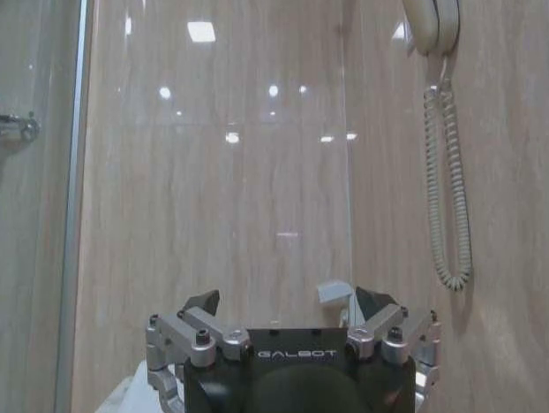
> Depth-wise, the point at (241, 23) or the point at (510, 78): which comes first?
The point at (510, 78).
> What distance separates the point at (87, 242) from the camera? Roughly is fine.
1076 millimeters.
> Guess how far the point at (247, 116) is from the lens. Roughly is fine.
1144 millimeters.
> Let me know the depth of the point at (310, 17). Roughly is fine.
1189 millimeters.
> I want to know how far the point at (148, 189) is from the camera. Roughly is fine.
1109 millimeters.
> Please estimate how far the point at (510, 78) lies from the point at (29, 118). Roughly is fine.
1405 millimeters.
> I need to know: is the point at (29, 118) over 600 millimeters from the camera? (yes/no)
Yes.
